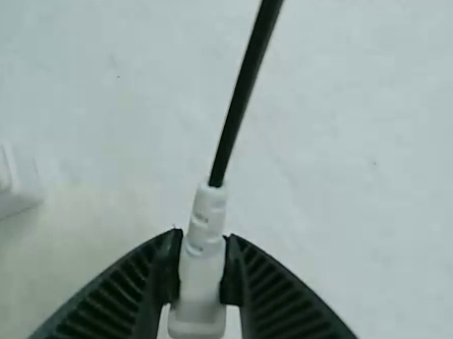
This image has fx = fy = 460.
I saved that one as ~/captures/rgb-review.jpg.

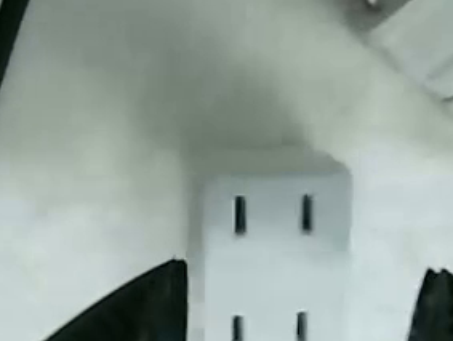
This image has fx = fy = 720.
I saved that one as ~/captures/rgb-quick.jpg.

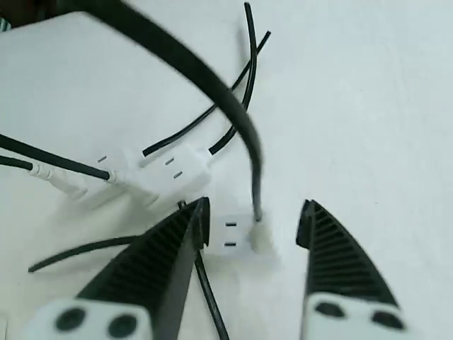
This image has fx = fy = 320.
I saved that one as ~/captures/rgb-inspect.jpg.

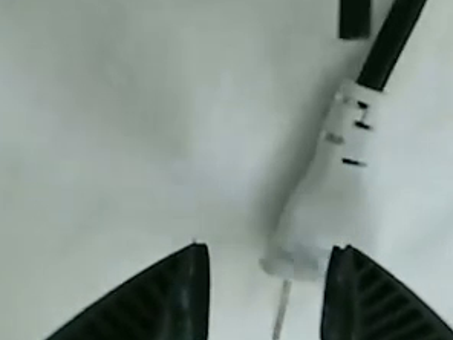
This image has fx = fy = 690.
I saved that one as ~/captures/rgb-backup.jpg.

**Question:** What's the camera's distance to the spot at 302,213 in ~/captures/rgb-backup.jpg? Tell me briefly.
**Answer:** It's about 14 centimeters away.

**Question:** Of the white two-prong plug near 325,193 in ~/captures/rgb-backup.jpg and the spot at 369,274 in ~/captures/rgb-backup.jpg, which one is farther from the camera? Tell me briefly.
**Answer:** The white two-prong plug near 325,193 in ~/captures/rgb-backup.jpg is further away.

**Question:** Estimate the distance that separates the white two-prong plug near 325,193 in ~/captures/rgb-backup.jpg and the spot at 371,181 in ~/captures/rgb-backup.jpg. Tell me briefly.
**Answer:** Close to 1 centimeter.

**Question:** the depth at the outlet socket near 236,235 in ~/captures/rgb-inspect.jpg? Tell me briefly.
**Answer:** It's 21 centimeters away.

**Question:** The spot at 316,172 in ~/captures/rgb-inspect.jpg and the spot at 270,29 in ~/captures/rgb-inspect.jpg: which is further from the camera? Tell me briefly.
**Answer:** Farther: the spot at 270,29 in ~/captures/rgb-inspect.jpg

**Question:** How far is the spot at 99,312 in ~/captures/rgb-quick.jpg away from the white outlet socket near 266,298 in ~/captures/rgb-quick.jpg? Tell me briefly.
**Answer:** Looks like 4 centimeters.

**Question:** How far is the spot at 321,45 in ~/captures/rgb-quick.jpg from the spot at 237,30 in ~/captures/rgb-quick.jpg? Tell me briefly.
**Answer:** About 2 centimeters apart.

